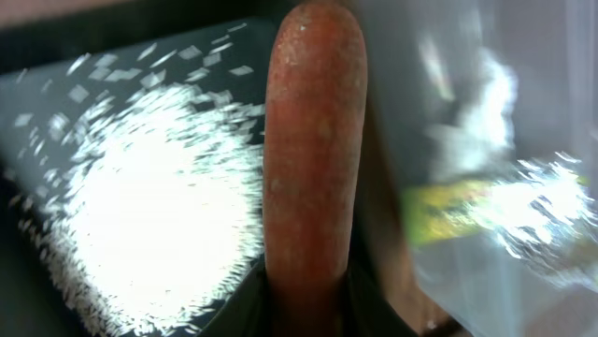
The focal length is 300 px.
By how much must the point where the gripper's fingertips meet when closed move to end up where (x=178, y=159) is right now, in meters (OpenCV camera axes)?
(-0.074, -0.040, 0.089)

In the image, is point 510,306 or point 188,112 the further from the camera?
point 510,306

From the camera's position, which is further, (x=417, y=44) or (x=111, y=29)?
(x=417, y=44)

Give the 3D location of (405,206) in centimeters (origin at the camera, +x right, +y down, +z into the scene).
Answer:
(8.6, 3.0, 25.1)

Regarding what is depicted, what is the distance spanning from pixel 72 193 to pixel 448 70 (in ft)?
0.900

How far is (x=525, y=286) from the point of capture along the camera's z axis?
24.6 centimetres

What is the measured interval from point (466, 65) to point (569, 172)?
11.0 centimetres

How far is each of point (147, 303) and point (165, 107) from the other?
0.125 meters

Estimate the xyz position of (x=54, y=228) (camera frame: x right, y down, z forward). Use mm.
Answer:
(-138, 33, 168)

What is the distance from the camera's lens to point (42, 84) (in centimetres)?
15.4

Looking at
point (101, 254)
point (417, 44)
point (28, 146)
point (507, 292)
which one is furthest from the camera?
point (507, 292)

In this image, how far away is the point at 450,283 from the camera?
0.853ft

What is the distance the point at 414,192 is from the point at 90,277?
23.3 centimetres

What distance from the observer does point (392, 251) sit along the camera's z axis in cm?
26.2

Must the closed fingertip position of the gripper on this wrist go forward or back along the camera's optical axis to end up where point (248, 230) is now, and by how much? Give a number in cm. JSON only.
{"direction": "forward", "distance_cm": 11.3}

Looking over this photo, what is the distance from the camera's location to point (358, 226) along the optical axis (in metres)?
0.243

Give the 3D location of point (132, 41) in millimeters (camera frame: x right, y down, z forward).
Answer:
(-93, -70, 165)

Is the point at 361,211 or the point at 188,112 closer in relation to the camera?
the point at 188,112

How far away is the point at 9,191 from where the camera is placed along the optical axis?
0.517ft

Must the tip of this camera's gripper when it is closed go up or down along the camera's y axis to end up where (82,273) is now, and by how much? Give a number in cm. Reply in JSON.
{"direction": "down", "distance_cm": 2.7}

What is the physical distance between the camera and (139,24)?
0.165 metres

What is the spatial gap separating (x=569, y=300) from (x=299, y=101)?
283 millimetres

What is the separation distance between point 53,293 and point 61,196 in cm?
5.8

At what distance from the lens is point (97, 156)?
0.554 feet

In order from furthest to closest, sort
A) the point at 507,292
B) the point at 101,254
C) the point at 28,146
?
the point at 507,292 → the point at 101,254 → the point at 28,146

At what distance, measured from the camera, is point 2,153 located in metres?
0.154

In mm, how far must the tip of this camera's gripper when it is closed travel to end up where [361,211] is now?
153
